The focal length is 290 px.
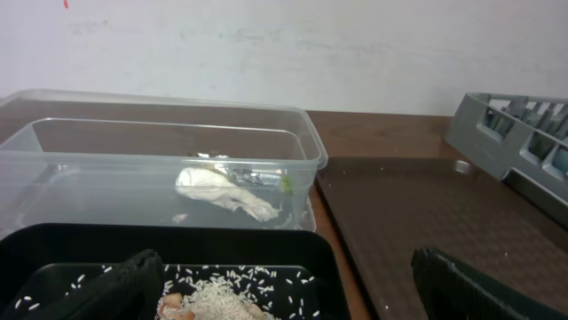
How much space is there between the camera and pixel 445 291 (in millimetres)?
73

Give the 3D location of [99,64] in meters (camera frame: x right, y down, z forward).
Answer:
(-0.330, -0.169, 0.504)

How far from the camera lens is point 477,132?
523mm

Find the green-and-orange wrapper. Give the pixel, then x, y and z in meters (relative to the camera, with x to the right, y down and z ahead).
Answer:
(286, 185), at (0.000, 0.024, 0.284)

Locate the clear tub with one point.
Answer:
[160,133]

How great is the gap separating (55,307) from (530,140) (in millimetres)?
567

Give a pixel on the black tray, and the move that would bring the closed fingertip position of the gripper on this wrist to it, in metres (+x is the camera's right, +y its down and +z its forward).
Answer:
(177, 240), offset (-0.097, 0.038, 0.164)

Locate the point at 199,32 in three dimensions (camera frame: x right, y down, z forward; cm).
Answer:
(-15.6, -22.8, 51.2)

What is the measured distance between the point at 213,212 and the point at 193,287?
0.071 meters

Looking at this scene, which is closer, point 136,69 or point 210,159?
point 210,159

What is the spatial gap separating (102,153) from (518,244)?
53.0 cm

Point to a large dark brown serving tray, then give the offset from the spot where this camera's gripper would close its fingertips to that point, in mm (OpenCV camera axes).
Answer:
[426,204], offset (195, 28, 304)

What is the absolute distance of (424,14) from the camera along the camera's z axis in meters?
0.580

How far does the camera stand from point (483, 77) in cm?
68.8

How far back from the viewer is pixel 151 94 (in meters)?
0.549

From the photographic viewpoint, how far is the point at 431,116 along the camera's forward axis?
71.4 cm

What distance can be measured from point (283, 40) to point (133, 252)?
447 mm

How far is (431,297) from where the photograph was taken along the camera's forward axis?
0.080 m

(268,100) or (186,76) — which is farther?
(268,100)

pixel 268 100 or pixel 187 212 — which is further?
pixel 268 100

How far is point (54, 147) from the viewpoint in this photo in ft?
1.107
